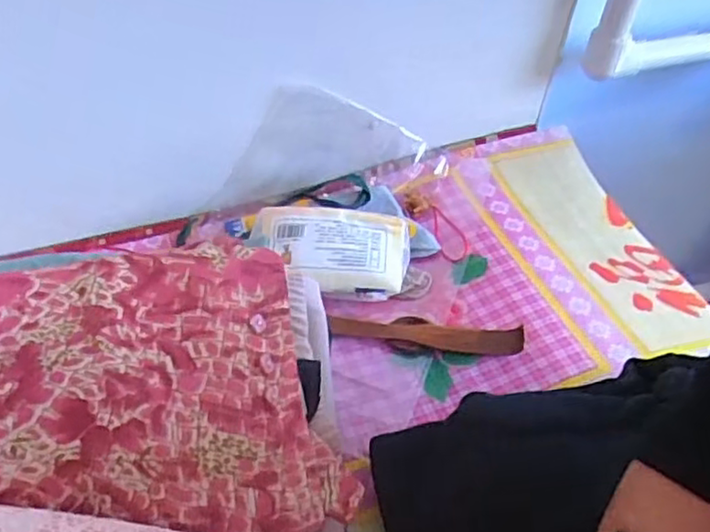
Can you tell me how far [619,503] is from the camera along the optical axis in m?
0.402

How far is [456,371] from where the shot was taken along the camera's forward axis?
61.7 centimetres

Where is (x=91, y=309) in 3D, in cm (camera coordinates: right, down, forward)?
(-16.5, 2.7, 41.2)

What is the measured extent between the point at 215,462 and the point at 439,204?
44.9 centimetres

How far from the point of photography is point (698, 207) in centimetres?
111.8

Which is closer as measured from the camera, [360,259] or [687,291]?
[360,259]

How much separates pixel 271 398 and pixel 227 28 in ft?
1.088

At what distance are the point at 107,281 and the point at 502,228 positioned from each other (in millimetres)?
431

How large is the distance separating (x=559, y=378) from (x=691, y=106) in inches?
22.34

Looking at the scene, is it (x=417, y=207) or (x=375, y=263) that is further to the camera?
(x=417, y=207)

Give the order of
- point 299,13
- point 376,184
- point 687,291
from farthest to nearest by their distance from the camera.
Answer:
point 376,184 → point 687,291 → point 299,13

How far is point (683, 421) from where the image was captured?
18.09 inches

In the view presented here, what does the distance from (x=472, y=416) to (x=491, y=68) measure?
0.435 meters

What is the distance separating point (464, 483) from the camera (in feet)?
1.576

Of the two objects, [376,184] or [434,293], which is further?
[376,184]

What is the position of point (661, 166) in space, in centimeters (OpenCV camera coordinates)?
(45.3, -14.8, 103.6)

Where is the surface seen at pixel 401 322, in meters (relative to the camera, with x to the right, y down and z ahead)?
(0.043, 0.053, 0.651)

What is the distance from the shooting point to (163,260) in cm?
44.2

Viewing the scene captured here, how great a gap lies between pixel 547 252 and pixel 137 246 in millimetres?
424

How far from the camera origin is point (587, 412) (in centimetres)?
48.6

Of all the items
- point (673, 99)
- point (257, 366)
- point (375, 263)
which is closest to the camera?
point (257, 366)

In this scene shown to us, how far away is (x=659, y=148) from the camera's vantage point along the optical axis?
100.8 centimetres

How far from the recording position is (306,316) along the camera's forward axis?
0.478 m
